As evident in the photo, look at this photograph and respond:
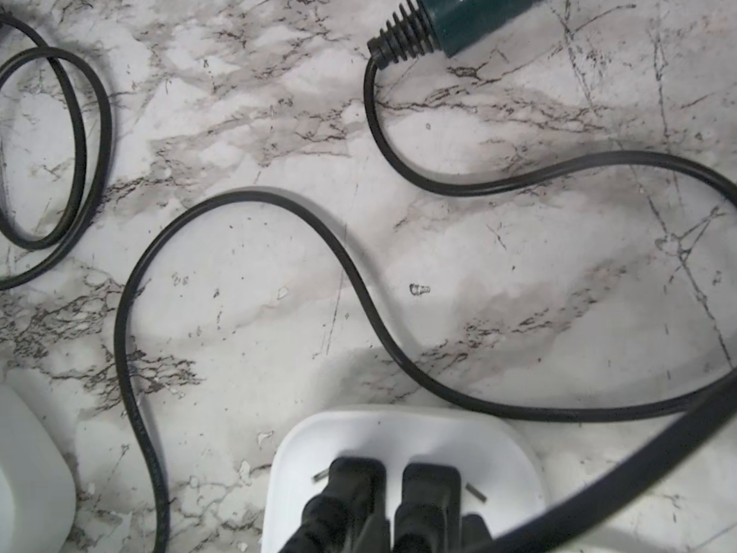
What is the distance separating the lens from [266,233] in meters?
0.214

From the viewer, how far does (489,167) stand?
17.9 centimetres

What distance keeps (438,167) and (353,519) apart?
13.2 centimetres

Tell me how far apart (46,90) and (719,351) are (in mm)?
369

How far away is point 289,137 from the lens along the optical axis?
0.717ft

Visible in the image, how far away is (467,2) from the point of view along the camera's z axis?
166mm

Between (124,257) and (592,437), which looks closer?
(592,437)

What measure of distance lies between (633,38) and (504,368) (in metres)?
0.134

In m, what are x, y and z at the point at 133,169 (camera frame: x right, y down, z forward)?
(-0.122, -0.052, 0.252)

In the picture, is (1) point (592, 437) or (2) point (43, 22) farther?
(2) point (43, 22)

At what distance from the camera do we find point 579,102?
169mm

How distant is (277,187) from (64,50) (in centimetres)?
15.4

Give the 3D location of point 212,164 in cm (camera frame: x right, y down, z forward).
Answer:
(-7.6, -5.2, 23.3)

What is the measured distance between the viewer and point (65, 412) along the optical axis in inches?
9.41

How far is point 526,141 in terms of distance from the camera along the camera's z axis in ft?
0.573

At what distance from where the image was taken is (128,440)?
0.221 meters

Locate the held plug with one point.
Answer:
(429, 492)

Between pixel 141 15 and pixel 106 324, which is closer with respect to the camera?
pixel 106 324
